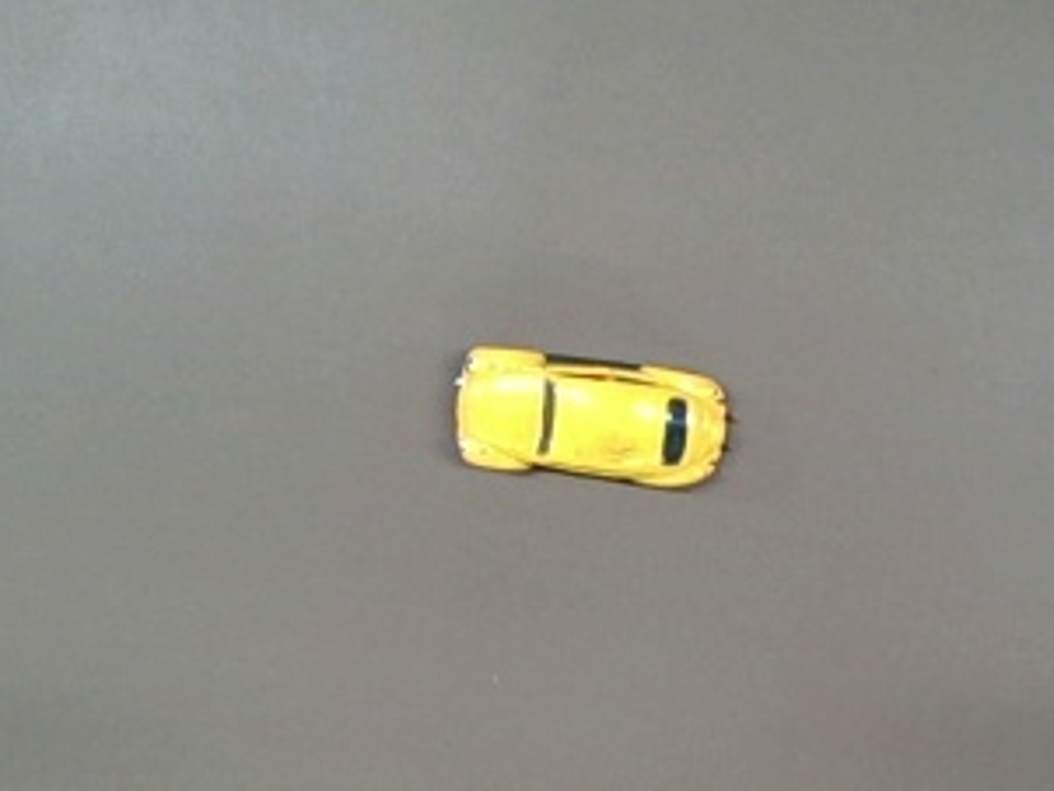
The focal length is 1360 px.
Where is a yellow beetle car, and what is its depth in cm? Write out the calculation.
Pixel: (635, 421)
Opposite edges: (458, 404), (726, 431)
Size in the image = √((726 - 458)² + (431 - 404)²) = 269 px
Physical size ≈ 10.6 cm
Distance from the camera = focal length × physical size / size in the image = 1360 × 10.6 / 269 = 53.6 cm
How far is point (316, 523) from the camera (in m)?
0.564
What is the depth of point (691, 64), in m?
0.530
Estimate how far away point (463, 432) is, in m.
0.539
